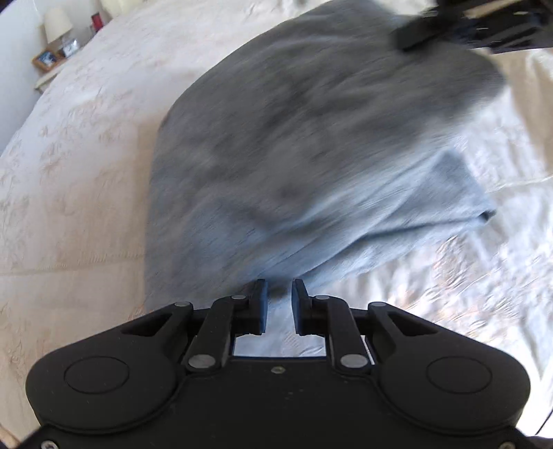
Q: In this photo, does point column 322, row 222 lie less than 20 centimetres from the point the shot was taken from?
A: yep
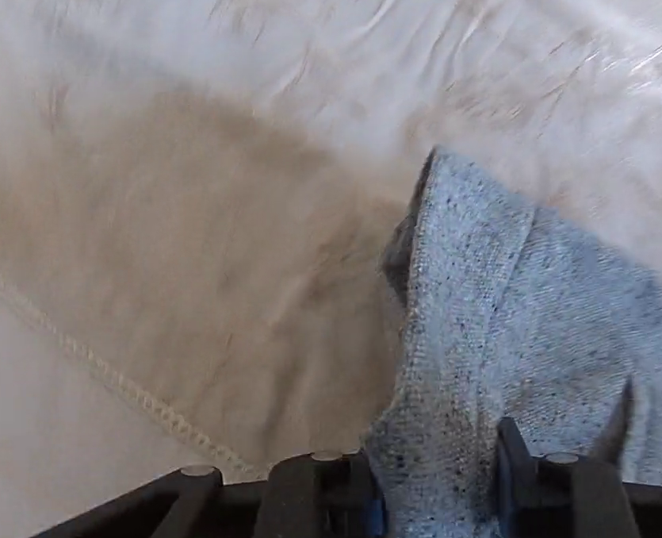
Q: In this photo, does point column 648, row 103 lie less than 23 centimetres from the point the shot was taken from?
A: nope
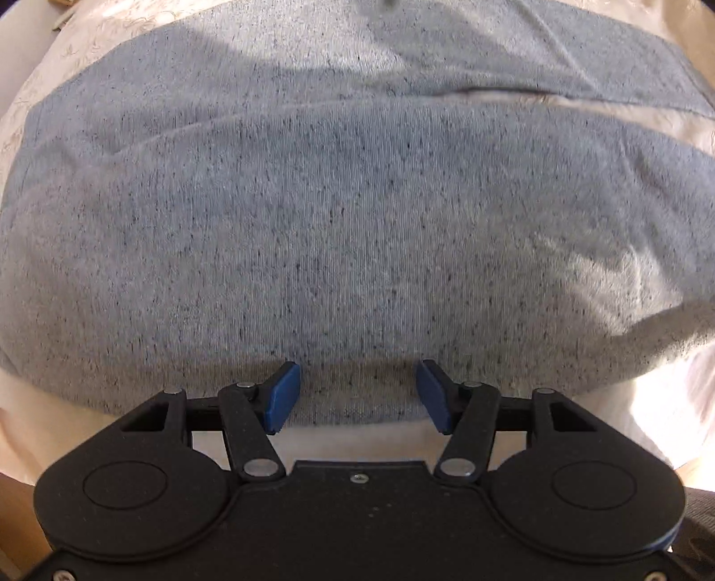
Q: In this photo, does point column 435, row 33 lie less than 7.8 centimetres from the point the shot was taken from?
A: nope
